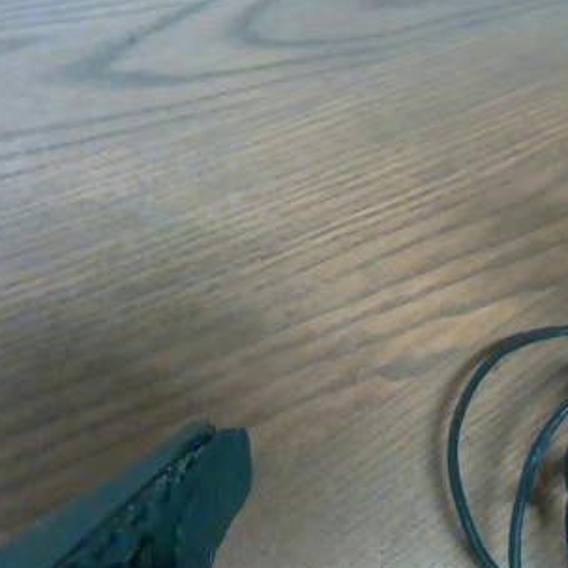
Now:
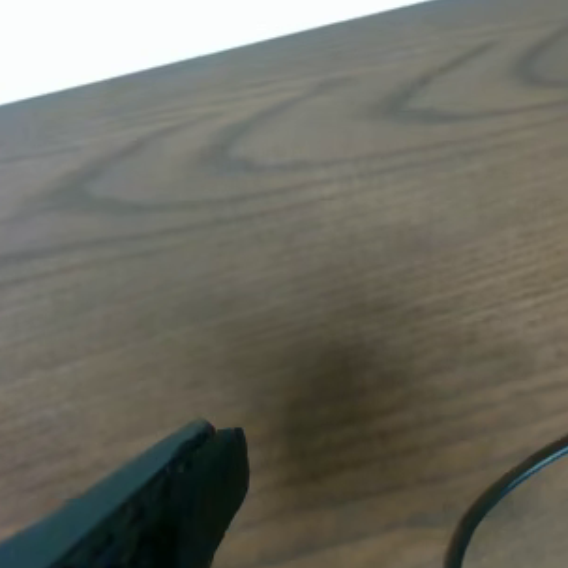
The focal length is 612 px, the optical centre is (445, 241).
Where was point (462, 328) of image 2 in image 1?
[183, 301]
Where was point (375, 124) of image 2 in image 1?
[71, 89]
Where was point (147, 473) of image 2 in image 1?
on the gripper
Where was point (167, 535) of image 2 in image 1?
on the gripper
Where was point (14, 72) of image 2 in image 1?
out of view
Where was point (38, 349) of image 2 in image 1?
out of view
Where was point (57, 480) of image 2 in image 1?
out of view
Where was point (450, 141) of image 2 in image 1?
[163, 105]
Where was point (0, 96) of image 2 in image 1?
out of view
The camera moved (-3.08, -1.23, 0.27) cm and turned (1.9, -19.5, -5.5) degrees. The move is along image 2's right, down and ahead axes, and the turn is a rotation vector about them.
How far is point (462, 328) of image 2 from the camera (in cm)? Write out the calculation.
Match in image 1: (183, 301)
Lens distortion: small
Corrected for the turn = (183, 301) rotated by (-1.9, 19.5, 5.5) degrees = (400, 302)
Disparity in x = 400 - 462 = -62 px
Pixels from centre = 400 - 445 = -45 px
Depth = (focal length * move right - pixels from centre * move ahead) / disparity = (612 * (-3.08) - (-45) * 0.27) / (-62) = (-1884.96 - (-12.15)) / (-62) = -1872.81 / (-62) = 30.2 cm
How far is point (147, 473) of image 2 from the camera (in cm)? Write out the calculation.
Match in image 1: it moves with the camera, so can't triangulate
Estimated depth: about 7.7 cm
